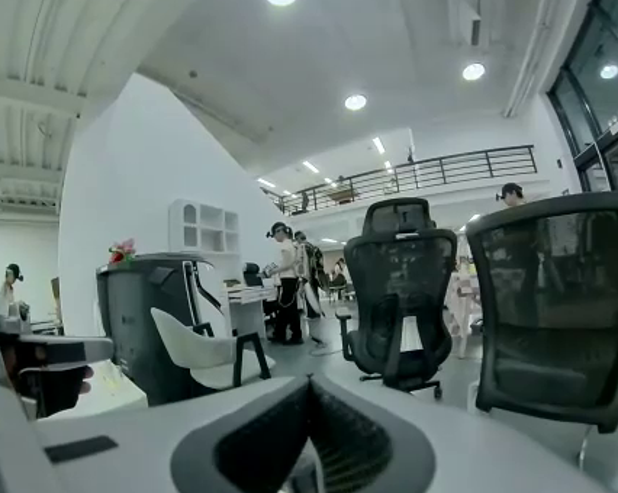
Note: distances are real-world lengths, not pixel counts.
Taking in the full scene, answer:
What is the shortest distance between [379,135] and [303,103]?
7.548 ft

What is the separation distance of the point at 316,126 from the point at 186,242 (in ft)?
17.781

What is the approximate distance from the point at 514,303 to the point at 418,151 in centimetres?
606.7

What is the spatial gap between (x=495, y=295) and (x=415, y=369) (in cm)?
54.1

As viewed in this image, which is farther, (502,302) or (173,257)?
(173,257)

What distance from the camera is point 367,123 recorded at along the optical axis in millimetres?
5807

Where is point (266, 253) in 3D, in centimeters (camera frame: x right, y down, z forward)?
(-79.3, 11.6, 401.2)

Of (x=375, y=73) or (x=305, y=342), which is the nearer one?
(x=305, y=342)

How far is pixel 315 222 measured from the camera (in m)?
6.573

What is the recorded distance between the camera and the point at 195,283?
1299 mm

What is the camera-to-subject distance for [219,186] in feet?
10.761

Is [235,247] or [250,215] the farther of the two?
[250,215]

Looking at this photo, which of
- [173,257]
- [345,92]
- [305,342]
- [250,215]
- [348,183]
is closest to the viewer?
[173,257]

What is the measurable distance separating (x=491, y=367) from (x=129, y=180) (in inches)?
126.40

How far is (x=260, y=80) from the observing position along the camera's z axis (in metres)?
4.698

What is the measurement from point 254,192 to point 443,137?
196.39 inches

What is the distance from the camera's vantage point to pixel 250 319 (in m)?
2.767

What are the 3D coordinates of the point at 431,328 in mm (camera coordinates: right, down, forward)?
(566, 369, 883)

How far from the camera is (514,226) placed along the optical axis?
16.37 inches

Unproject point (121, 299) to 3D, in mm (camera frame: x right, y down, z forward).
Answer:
(-1082, 281, 1008)

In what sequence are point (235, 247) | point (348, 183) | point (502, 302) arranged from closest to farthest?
point (502, 302), point (235, 247), point (348, 183)

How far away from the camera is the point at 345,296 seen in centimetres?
579.7

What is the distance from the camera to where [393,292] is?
93.4 centimetres
